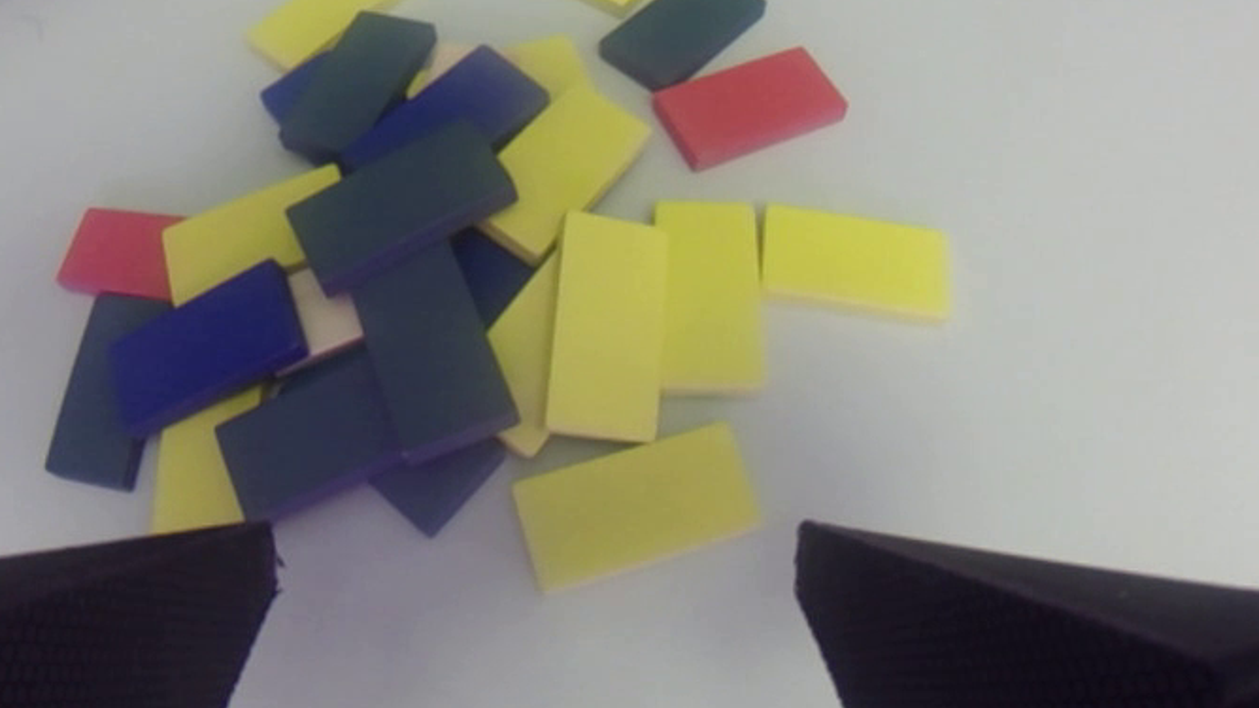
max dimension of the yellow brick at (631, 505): 4.2 centimeters
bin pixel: no bin visible
